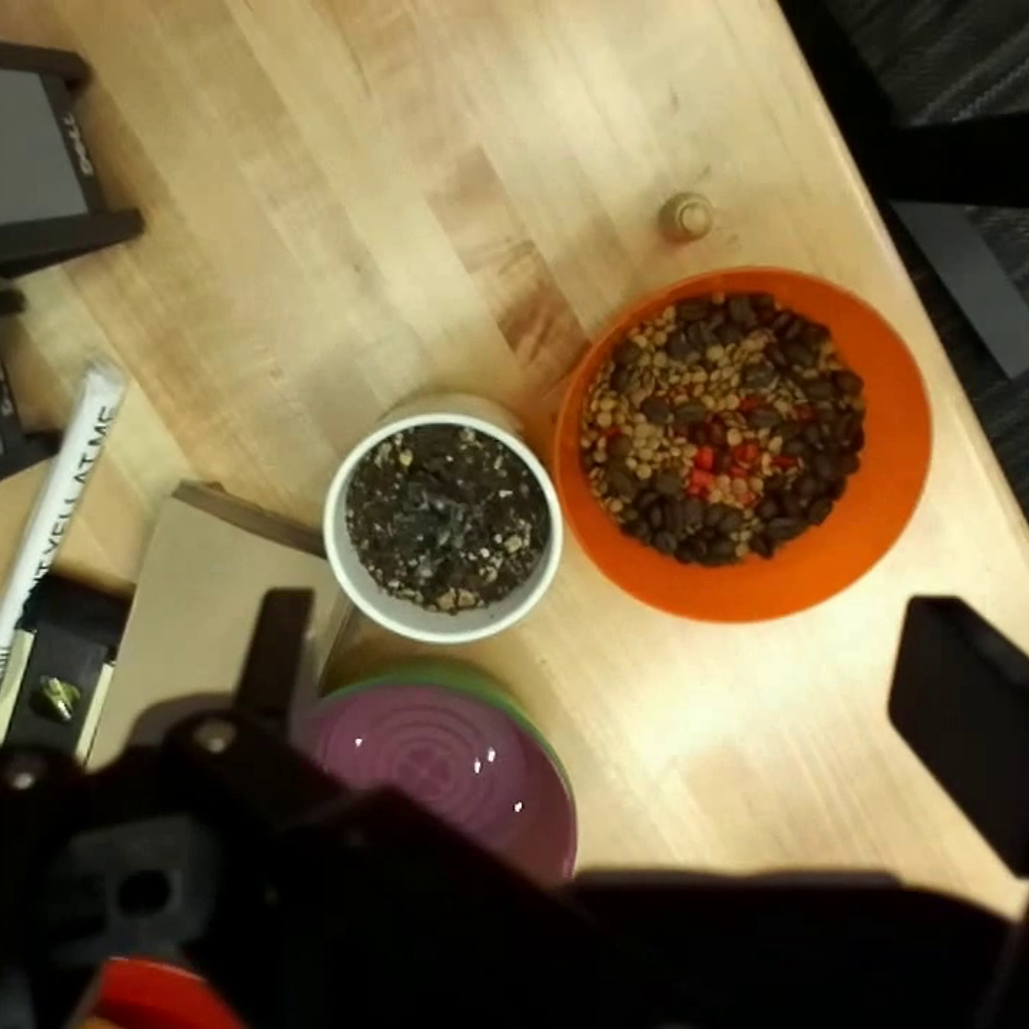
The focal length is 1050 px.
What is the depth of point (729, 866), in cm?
44.1
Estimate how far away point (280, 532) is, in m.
0.403
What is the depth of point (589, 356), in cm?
35.5
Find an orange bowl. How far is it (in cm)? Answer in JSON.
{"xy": [753, 590], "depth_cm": 37.9}
